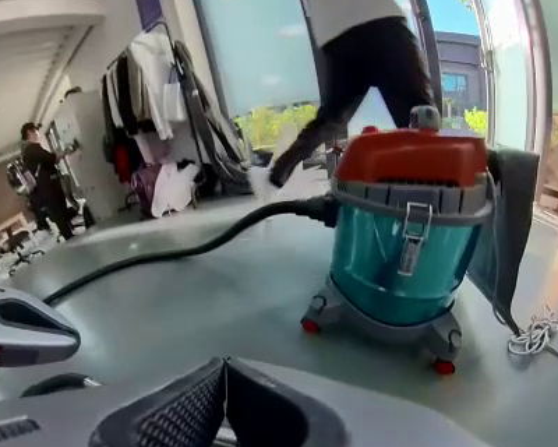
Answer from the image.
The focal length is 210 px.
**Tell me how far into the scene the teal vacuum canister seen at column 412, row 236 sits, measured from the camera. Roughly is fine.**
12 inches.

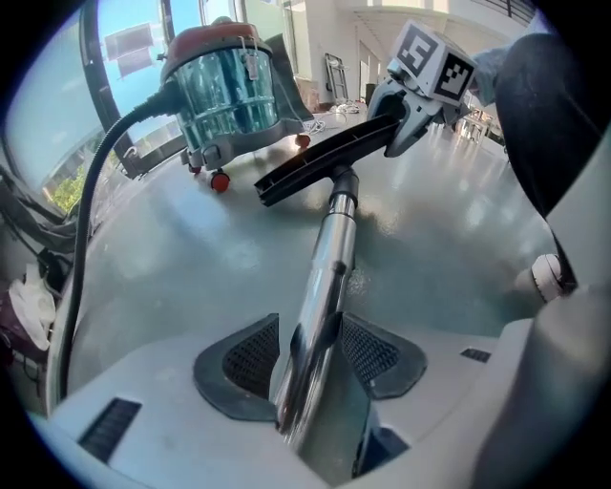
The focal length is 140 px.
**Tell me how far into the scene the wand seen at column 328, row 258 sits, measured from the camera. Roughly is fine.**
5 inches.

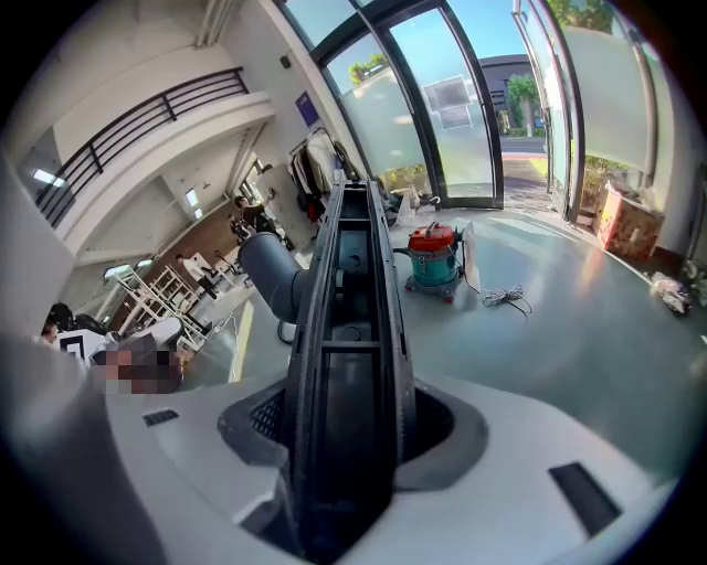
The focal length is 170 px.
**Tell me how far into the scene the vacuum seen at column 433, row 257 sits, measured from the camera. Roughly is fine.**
35 inches.

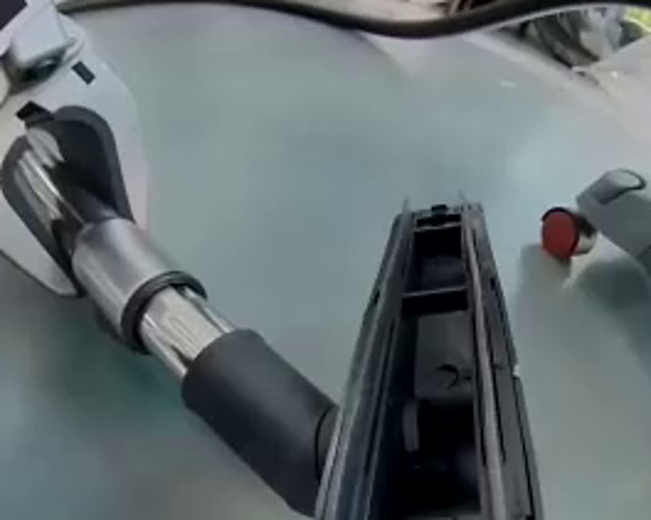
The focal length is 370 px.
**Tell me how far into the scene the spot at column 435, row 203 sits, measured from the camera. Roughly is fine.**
14 inches.

